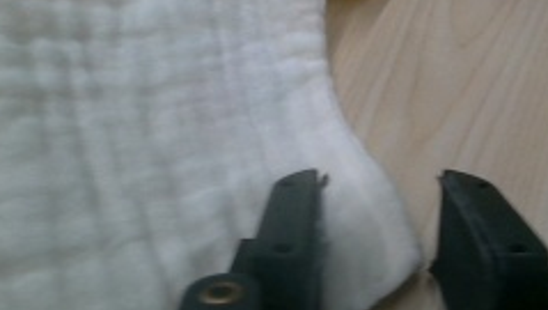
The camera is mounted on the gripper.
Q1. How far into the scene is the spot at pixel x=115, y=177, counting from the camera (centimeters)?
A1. 11.4 centimeters

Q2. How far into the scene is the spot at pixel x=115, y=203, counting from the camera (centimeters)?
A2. 11.2 centimeters

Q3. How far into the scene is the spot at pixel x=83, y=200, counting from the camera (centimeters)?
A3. 11.0 centimeters

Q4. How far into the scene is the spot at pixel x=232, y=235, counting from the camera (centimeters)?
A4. 10.3 centimeters

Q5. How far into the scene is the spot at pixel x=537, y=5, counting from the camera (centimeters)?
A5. 15.5 centimeters

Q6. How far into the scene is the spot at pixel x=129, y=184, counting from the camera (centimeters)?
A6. 11.4 centimeters

